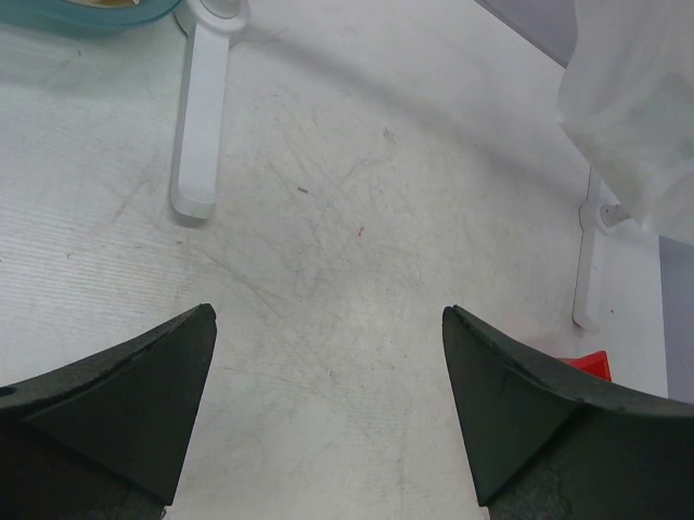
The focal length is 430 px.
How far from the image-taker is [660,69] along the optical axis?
1.014ft

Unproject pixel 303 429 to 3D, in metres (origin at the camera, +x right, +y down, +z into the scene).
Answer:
(-0.036, 0.141, 0.365)

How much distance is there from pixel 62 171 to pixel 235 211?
0.415ft

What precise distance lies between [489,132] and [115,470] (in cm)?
57.0

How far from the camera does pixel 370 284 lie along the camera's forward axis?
42.3 cm

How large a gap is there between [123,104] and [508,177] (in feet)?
1.490

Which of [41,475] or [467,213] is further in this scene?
[467,213]

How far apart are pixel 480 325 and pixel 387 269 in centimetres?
31.8

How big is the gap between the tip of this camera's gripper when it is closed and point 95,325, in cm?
22.6

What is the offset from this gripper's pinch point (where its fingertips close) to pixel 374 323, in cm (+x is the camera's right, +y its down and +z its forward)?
(3.4, 4.0, 27.0)

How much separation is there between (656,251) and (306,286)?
0.705m

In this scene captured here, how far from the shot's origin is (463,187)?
51.5 centimetres

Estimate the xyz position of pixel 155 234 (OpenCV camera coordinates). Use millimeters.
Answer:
(-145, -23, 326)

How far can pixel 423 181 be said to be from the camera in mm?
481

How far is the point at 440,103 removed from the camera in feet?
1.690

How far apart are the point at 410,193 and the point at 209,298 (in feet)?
0.804

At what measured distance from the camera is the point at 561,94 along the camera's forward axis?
38.2 cm

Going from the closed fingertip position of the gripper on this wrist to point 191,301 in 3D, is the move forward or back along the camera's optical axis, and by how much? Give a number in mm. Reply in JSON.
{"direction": "forward", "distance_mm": 183}

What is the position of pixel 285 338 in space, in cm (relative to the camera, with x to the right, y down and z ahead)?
(-5.1, 6.4, 36.9)

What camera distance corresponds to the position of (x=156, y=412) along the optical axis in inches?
4.03

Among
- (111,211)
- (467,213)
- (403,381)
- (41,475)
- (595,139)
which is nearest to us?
(41,475)

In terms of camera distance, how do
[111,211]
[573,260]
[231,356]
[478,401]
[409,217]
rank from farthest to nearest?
[573,260]
[409,217]
[231,356]
[111,211]
[478,401]

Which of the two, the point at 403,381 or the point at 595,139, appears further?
the point at 403,381

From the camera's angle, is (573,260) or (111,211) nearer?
(111,211)

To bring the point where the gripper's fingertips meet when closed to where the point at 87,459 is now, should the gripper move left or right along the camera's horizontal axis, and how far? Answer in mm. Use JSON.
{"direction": "left", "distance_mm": 41}

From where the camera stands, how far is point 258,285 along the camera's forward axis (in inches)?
14.28

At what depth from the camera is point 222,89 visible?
34.9cm
